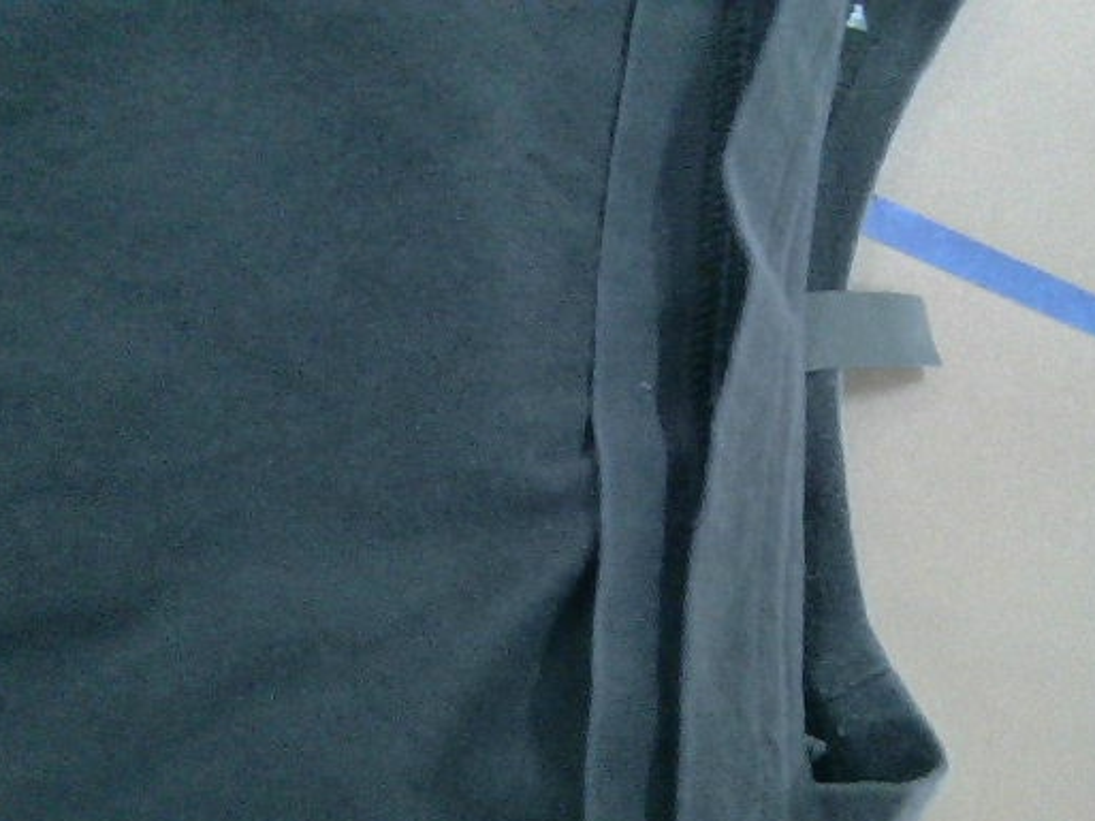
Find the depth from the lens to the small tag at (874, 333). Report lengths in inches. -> 8.0 in
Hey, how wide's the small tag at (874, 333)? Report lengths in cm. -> 1.6 cm
